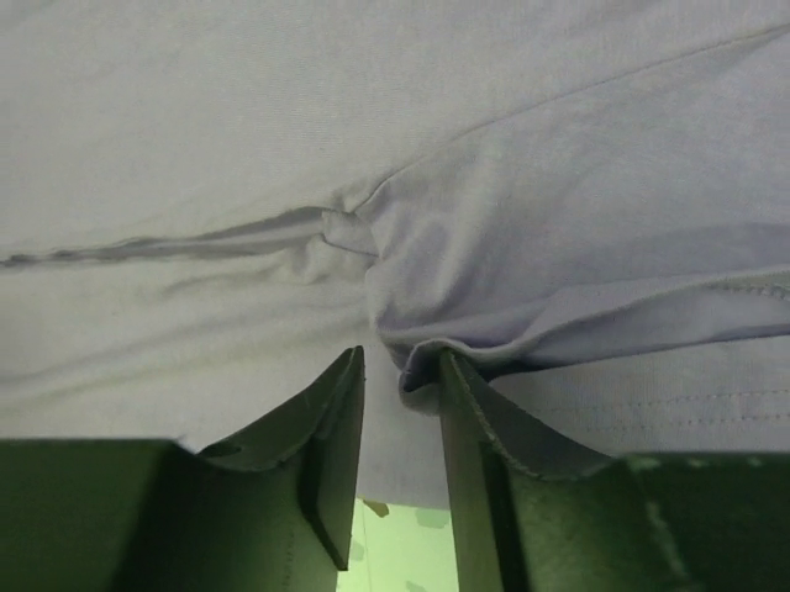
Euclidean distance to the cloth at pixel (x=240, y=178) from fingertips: 9.8 cm
